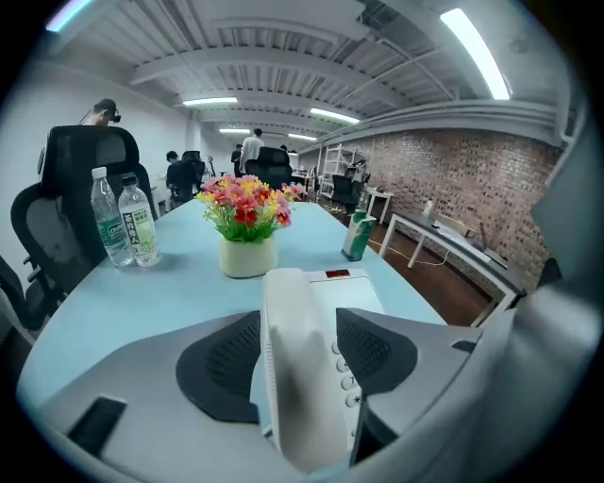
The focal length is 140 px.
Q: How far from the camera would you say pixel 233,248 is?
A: Approximately 24 cm.
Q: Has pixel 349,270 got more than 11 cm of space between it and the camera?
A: Yes.
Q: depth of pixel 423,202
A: Approximately 236 cm.
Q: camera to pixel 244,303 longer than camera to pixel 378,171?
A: No.
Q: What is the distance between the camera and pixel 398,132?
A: Approximately 256 cm.
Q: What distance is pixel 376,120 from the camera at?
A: Approximately 275 cm.
